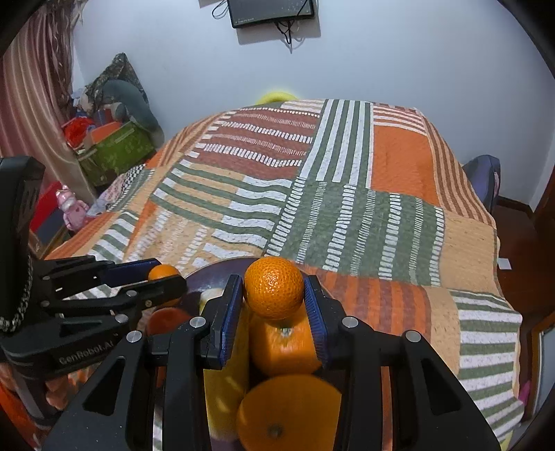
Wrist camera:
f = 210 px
The small orange at x=273, y=292 has a depth from the camera of 10.4 centimetres.
The surface at x=150, y=352 has a depth from the camera of 6.0 centimetres.
The surface at x=173, y=71 has a depth from the camera of 92.7 centimetres.
The surface at x=397, y=162 has a depth from the camera of 28.0 centimetres.
